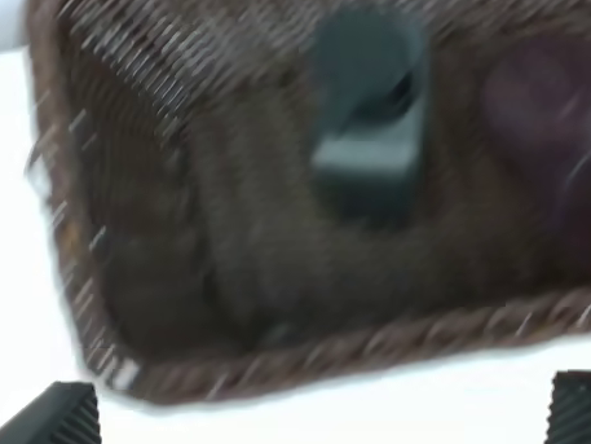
Prompt: distance camera the basket at column 274, row 365
Report lengths in cm. Tell me briefly.
Response: The basket at column 274, row 365 sits about 26.0 cm away.

